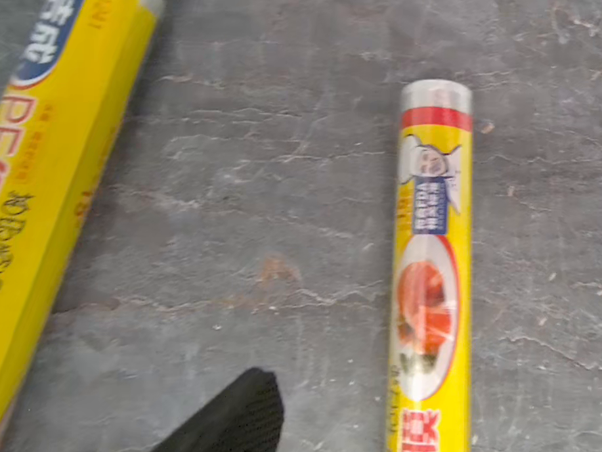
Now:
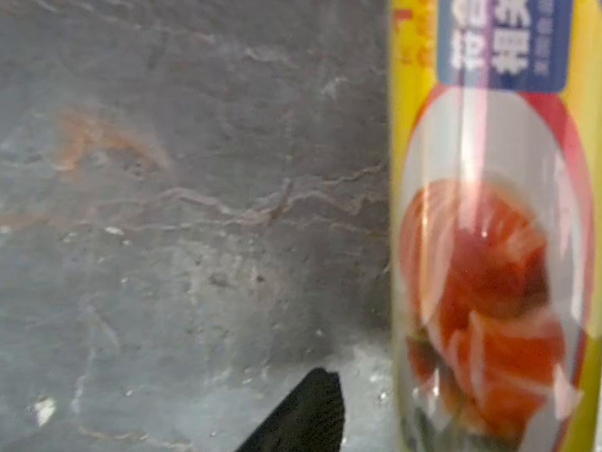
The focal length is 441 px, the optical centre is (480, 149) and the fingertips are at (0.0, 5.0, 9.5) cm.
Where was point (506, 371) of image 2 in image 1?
[432, 327]
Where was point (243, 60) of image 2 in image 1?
[335, 237]
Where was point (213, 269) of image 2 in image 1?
[309, 326]
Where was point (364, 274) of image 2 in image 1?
[373, 330]
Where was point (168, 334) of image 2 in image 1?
[285, 359]
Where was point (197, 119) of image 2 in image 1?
[315, 260]
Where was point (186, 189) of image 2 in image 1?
[305, 289]
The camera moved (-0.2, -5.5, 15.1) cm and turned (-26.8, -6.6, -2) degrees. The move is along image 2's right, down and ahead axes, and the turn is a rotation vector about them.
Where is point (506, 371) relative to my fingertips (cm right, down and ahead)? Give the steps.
In image 1: (432, 327)
Lens distortion: small, but non-square pixels can throw off triangulation
Depth by eye ≈ 6.5 cm
Right of the camera ≈ 0.4 cm
Down from the camera ≈ 3.1 cm
Offset = (right, down, depth) - fingertips = (0.4, 3.1, 6.5) - (0.0, 5.0, 9.5) = (0.4, -1.9, -3.0) cm
If I closed now, would that point be between the fingertips? no
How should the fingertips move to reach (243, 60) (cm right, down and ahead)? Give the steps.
In image 1: (335, 237)
Lens distortion: small
Without the rotation = (335, 237) rotated by (26.8, 6.6, 2) degrees = (389, 23)
Shift in x = 389 - 243 = 146 px
Pixels from centre = 389 - 480 = -91 px
Depth = (focal length * move right - pixels from centre * move ahead) / shift = (441 * (-0.2) - (-91) * 15.1) / 146 = (-88.2 - (-1374.1)) / 146 = 1285.9 / 146 = 8.8 cm
Right of the camera = (x - centre x) * depth / focal length = (243 - 480) * 8.8 / 441 = -4.7 cm
Down from the camera = (y - centre y) * depth / focal length = (60 - 149) * 8.8 / 441 = -1.8 cm
Offset = (right, down, depth) - fingertips = (-4.7, -1.8, 8.8) - (0.0, 5.0, 9.5) = (-4.7, -6.8, -0.7) cm
If I closed now, would that point be between the fingertips? no
